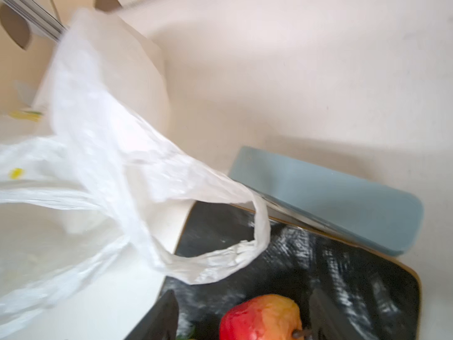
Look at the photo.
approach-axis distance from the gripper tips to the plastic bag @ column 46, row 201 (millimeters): 107
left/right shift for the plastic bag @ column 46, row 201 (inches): 7.1 left
